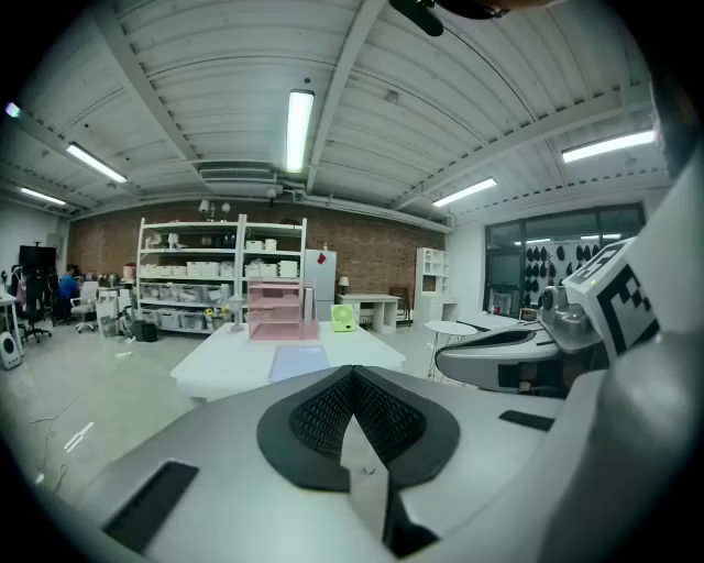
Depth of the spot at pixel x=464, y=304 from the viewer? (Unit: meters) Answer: approximately 3.67 m
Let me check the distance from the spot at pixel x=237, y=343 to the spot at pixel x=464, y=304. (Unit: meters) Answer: approximately 4.53 m
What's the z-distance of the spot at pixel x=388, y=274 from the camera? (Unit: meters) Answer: approximately 3.77 m
